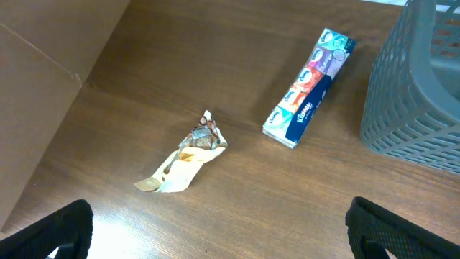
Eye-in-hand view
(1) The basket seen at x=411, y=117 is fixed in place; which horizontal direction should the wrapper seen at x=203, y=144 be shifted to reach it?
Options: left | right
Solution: right
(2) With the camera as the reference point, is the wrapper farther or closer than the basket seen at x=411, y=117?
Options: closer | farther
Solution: farther
